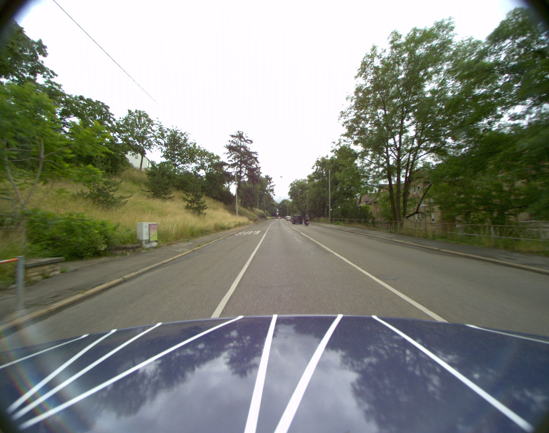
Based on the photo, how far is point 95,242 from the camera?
309 inches

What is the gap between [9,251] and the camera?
16.6 feet

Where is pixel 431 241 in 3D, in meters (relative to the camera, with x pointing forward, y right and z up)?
(10.35, 8.38, -1.21)

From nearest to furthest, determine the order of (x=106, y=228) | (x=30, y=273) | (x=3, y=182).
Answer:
(x=30, y=273) < (x=3, y=182) < (x=106, y=228)

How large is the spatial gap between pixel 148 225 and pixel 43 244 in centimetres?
402

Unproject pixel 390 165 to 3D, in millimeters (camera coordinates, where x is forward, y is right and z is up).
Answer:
(15163, 9003, 4149)

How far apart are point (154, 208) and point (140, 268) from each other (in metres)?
12.4

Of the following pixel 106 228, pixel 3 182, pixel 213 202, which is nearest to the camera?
pixel 3 182

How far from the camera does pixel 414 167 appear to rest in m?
22.0

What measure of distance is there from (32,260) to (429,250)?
15065 mm

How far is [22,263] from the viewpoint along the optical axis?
5419 mm

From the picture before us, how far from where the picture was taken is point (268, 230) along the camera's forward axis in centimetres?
2207

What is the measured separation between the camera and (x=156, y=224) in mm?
11771

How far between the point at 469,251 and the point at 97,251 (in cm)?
1446

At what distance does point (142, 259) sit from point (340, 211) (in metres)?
27.0

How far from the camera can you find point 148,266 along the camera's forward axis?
23.1 feet

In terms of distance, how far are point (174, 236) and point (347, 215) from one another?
82.1 feet

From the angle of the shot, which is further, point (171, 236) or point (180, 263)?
point (171, 236)

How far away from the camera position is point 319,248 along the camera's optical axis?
29.1ft

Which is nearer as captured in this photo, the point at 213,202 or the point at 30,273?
the point at 30,273

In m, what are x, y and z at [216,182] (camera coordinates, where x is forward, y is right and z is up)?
(46.48, -14.12, 8.68)

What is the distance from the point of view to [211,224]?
1829cm

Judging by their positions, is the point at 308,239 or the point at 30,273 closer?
the point at 30,273
